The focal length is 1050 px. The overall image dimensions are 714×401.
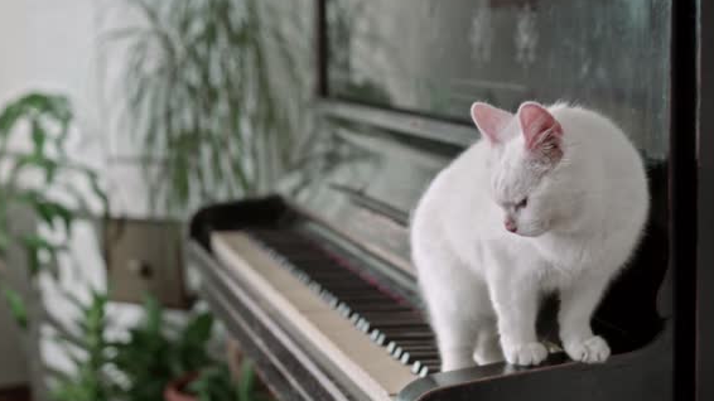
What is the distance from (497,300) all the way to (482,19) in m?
0.55

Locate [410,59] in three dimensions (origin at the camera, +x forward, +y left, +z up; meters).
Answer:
(1.86, -0.09, 0.25)

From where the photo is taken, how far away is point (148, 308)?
295cm

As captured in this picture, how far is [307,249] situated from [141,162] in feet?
3.62

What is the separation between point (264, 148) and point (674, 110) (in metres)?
1.94

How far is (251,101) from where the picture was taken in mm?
2998

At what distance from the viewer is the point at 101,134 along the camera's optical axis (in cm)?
333

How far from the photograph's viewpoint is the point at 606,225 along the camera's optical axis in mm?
1124

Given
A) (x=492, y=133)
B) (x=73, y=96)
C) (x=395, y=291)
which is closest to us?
(x=492, y=133)

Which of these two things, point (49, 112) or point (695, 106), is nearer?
point (695, 106)

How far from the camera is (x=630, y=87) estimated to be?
122cm

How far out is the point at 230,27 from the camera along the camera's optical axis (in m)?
2.86

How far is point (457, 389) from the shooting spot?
1.12 meters

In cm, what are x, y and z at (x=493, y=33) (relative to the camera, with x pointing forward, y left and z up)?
(154, -20, 24)

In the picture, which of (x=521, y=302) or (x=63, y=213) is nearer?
(x=521, y=302)

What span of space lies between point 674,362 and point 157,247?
219 centimetres

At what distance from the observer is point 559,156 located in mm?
1074

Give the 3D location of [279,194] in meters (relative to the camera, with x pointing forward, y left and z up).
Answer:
(2.43, 0.18, 0.01)

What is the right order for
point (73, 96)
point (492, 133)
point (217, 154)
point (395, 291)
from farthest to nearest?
1. point (73, 96)
2. point (217, 154)
3. point (395, 291)
4. point (492, 133)

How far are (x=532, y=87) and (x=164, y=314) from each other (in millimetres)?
2182

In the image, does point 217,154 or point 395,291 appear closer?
point 395,291

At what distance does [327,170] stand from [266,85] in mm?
715

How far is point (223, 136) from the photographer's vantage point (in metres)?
2.88
